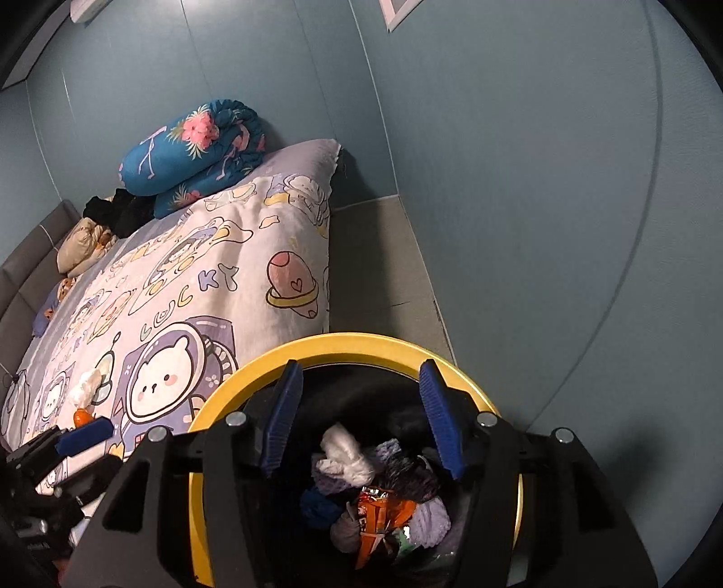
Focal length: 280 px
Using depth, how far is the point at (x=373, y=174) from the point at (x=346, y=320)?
About 94.8 centimeters
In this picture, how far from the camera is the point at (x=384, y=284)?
About 109.2 centimeters
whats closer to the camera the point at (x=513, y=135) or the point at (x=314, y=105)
The point at (x=513, y=135)
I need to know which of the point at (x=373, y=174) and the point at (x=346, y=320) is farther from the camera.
The point at (x=373, y=174)
